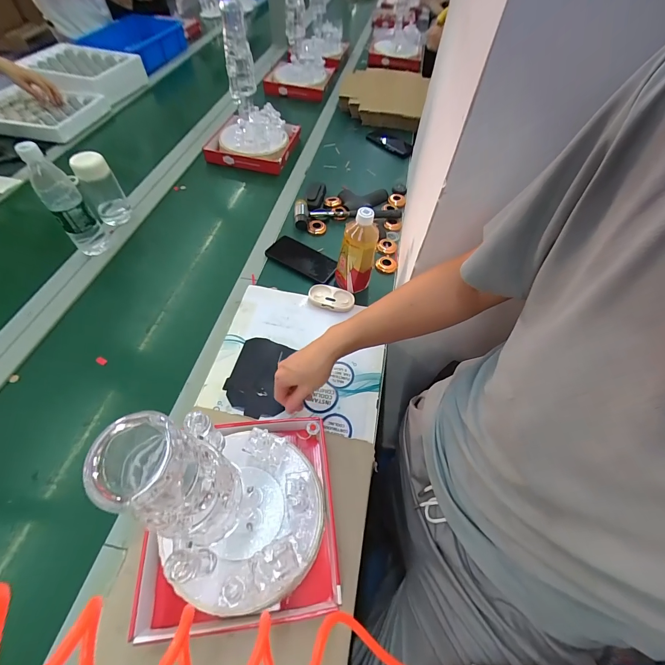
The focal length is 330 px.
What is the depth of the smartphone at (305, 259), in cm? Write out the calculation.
Opposite edges: (272, 244), (333, 276)
Physical size across the view ~ 16.0 cm
Apparent size = sqrt((333 - 272)**2 + (276 - 244)**2) = 69 px
Distance from the camera = focal length * physical size / apparent size = 330 * 16.0 / 69 = 76.5 cm
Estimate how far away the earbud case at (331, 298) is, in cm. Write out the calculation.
Opposite edges: (308, 292), (354, 304)
Physical size across the view ~ 10.0 cm
Apparent size = sqrt((354 - 308)**2 + (304 - 292)**2) = 48 px
Distance from the camera = focal length * physical size / apparent size = 330 * 10.0 / 48 = 68.8 cm
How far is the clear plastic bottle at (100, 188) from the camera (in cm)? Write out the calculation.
Opposite edges: (80, 151), (120, 225)
Physical size across the view ~ 19.7 cm
Apparent size = sqrt((120 - 80)**2 + (225 - 151)**2) = 84 px
Distance from the camera = focal length * physical size / apparent size = 330 * 19.7 / 84 = 77.4 cm
